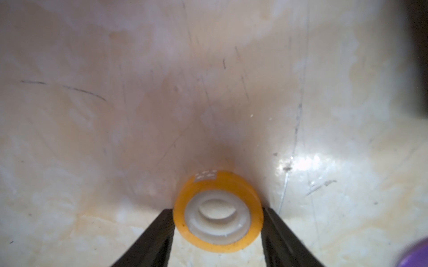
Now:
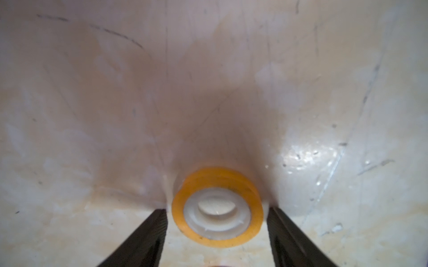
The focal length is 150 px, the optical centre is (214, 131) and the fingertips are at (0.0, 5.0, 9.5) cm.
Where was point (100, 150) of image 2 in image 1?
[79, 184]
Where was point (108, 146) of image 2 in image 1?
[86, 180]
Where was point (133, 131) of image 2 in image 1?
[105, 167]
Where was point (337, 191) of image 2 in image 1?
[292, 210]
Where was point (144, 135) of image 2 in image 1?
[115, 169]
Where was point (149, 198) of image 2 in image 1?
[126, 224]
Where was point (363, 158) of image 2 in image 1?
[307, 180]
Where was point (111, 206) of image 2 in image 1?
[93, 233]
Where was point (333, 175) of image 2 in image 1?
[284, 197]
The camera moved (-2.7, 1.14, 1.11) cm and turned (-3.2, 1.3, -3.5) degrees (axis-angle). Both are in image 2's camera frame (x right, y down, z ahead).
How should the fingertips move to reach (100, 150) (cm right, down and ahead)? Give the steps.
In image 1: (79, 184)
Lens distortion: small
With the camera's turn undone = (79, 184) rotated by (3.2, -1.3, 3.5) degrees = (72, 167)
Shift in x = 72 − 100 = -28 px
Pixels from centre = 72 − 214 = -142 px
Depth = (focal length × move right − pixels from centre × move ahead) / shift = (150 × (-2.7) − (-142) × 1.11) / (-28) = (-405 − (-157.62)) / (-28) = -247.38 / (-28) = 8.8 cm
Right of the camera = (x − centre x) × depth / focal length = (100 − 214) × 8.8 / 150 = -6.7 cm
Down from the camera = (y − centre y) × depth / focal length = (150 − 131) × 8.8 / 150 = 1.1 cm
From the fingertips = (right, down, depth) − fingertips = (-6.7, 1.1, 8.8) − (0.0, 5.0, 9.5) = (-6.7, -3.9, -0.7) cm
Between the fingers? no
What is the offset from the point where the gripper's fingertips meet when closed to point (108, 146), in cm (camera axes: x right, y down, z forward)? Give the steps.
In image 1: (86, 180)
Lens distortion: small
With the camera's turn undone = (86, 180) rotated by (3.2, -1.3, 3.5) degrees = (79, 164)
Shift in x = 79 − 108 = -29 px
Pixels from centre = 79 − 214 = -135 px
Depth = (focal length × move right − pixels from centre × move ahead) / shift = (150 × (-2.7) − (-135) × 1.11) / (-29) = (-405 − (-149.85)) / (-29) = -255.15 / (-29) = 8.8 cm
Right of the camera = (x − centre x) × depth / focal length = (108 − 214) × 8.8 / 150 = -6.2 cm
Down from the camera = (y − centre y) × depth / focal length = (146 − 131) × 8.8 / 150 = 0.9 cm
From the fingertips = (right, down, depth) − fingertips = (-6.2, 0.9, 8.8) − (0.0, 5.0, 9.5) = (-6.2, -4.1, -0.7) cm
Between the fingers? no
